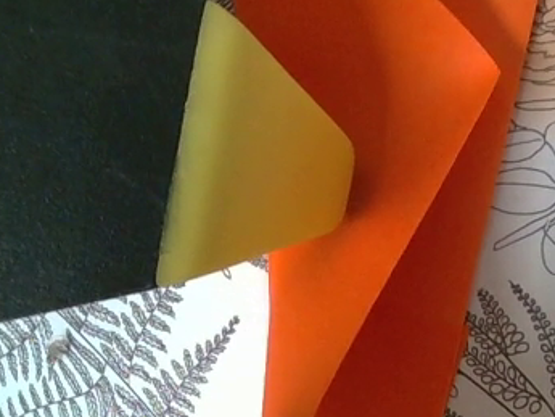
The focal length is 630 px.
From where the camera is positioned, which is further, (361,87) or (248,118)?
(361,87)

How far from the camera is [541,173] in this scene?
104 mm

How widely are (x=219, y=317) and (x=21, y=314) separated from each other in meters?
0.066

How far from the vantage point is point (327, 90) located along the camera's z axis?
0.118 meters

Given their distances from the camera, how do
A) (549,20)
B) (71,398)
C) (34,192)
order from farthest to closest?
(71,398) > (549,20) > (34,192)

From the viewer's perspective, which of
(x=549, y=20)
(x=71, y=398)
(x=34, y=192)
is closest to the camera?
(x=34, y=192)

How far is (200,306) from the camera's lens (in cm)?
14.0

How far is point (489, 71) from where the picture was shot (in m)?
0.099

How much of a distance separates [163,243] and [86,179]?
12 mm

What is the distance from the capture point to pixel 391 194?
107 millimetres

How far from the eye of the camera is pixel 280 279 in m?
0.121

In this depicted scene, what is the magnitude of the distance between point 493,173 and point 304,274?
0.038m

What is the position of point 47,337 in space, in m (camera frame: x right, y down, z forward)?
(-0.060, 0.034, 0.167)

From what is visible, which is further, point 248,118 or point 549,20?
point 549,20

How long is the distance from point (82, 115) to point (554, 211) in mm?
75

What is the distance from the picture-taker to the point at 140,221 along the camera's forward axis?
7.7cm

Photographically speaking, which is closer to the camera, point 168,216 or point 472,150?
point 168,216

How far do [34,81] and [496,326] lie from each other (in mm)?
80

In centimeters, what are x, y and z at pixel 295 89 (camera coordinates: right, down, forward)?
(0.3, -1.6, 8.9)

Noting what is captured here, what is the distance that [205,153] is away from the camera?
0.257 ft

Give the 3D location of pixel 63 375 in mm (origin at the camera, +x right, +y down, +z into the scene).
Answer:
(-55, 43, 163)

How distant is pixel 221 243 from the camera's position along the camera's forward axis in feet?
0.269
